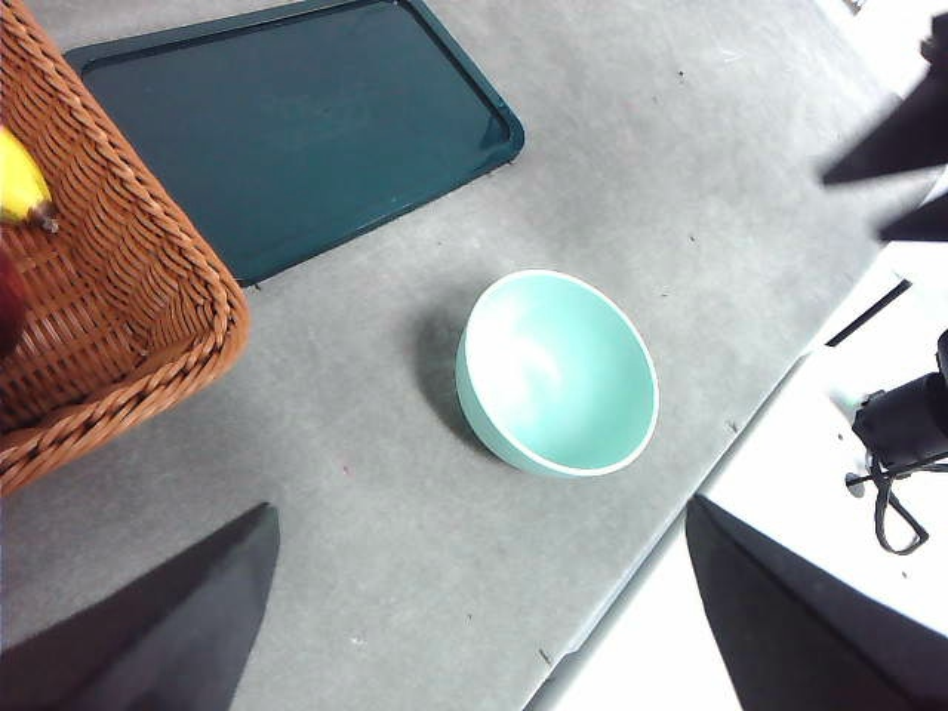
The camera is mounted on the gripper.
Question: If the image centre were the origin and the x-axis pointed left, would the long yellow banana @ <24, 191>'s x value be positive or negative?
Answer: positive

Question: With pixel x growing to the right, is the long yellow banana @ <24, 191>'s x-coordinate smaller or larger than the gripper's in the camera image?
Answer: smaller

